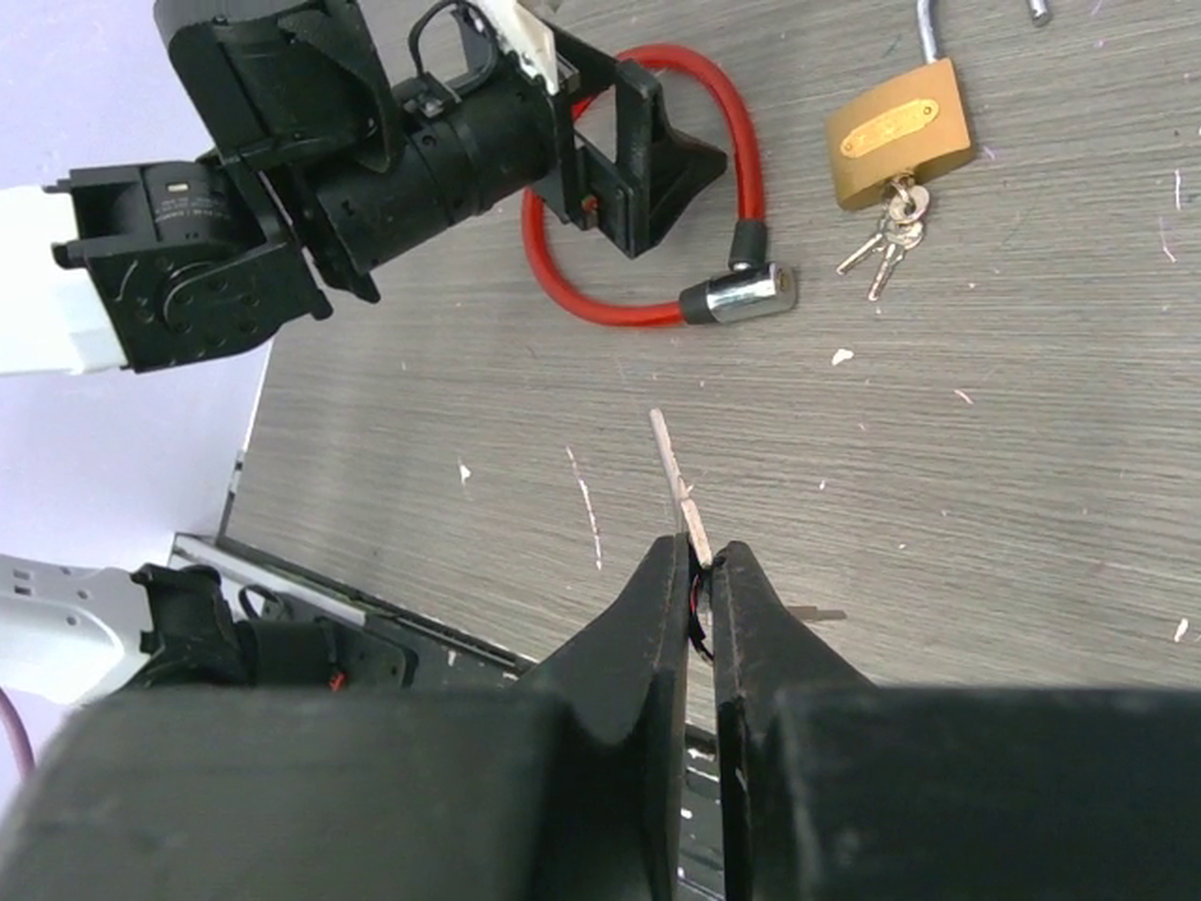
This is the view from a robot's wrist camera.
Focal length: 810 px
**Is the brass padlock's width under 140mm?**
yes

